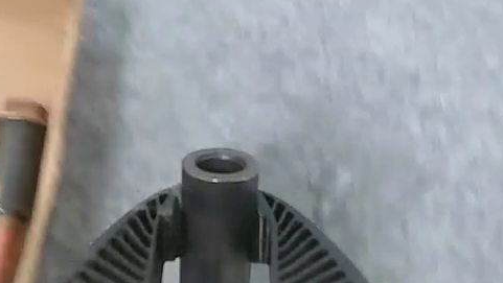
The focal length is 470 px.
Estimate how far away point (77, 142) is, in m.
0.200
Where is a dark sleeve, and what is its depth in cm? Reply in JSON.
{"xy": [218, 235], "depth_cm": 11.1}
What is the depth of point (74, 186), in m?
0.190
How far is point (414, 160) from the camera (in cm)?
23.4
